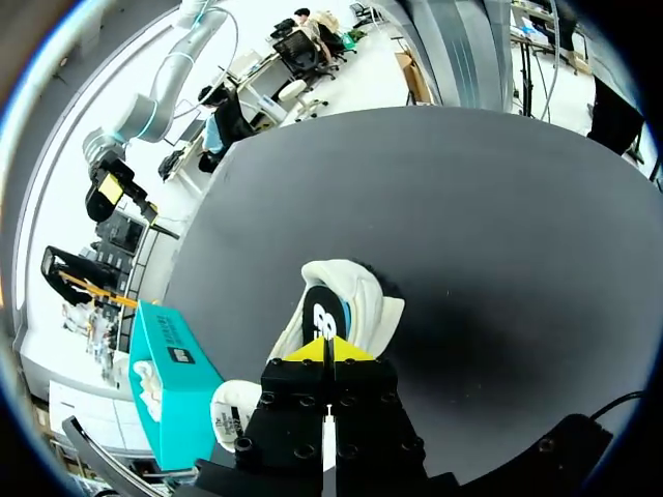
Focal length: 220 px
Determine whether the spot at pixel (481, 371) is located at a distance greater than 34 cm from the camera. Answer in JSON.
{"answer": false}
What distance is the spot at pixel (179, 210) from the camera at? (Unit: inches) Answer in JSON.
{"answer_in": 94.3}
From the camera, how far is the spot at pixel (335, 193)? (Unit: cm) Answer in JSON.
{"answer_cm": 36.9}
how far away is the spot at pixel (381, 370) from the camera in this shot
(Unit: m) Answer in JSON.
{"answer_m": 0.075}
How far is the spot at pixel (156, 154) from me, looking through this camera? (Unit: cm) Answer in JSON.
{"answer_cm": 190.4}
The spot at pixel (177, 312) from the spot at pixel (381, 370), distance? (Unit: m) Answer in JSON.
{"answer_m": 0.677}
